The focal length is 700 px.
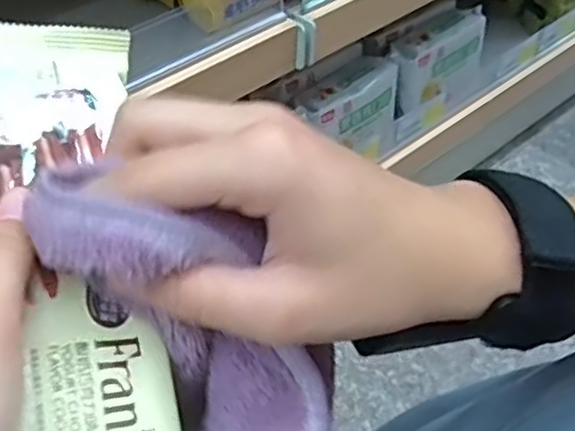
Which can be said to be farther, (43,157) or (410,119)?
(410,119)

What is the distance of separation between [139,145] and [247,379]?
91 mm

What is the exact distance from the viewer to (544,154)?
107.9 cm

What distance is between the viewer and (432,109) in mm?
800

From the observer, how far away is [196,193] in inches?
8.22

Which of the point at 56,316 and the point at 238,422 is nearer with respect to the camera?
the point at 56,316

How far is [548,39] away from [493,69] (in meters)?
0.123

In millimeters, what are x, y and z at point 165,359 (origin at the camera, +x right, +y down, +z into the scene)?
(-43, 50, 244)

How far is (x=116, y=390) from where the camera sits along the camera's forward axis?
229mm

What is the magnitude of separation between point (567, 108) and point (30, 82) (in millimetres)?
1031

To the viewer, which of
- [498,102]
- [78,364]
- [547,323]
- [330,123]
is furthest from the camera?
[498,102]

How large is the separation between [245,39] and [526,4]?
1.888ft

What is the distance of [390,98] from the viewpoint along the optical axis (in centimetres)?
74.3

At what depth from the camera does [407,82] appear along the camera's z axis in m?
0.760

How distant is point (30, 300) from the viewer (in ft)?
0.743

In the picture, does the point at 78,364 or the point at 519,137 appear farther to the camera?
the point at 519,137

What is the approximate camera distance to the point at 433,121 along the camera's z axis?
0.805 metres

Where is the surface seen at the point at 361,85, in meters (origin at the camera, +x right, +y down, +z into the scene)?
(0.073, -0.132, 0.713)

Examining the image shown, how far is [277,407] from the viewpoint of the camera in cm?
25.3

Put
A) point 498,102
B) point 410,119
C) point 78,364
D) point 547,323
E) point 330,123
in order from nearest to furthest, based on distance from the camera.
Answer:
1. point 78,364
2. point 547,323
3. point 330,123
4. point 410,119
5. point 498,102

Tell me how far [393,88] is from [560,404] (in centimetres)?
46.0

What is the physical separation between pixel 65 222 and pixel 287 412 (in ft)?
0.342

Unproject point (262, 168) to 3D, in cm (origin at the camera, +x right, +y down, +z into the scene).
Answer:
(-0.8, -1.4, 20.6)
